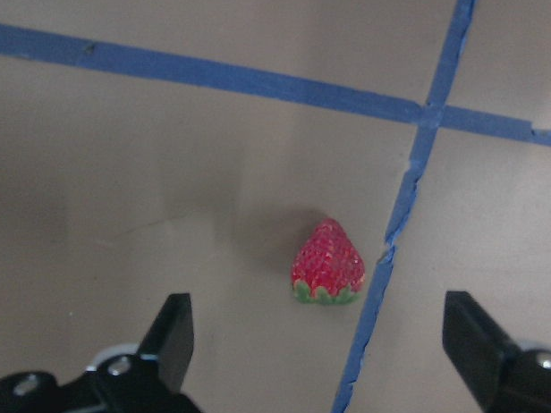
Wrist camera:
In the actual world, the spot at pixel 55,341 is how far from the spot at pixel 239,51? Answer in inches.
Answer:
5.7 inches.
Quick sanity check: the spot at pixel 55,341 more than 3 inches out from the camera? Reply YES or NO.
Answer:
YES.
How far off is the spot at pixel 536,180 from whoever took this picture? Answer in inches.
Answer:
8.1 inches.
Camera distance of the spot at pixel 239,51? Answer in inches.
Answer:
6.1 inches.
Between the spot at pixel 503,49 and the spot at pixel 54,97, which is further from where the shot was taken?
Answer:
The spot at pixel 503,49.
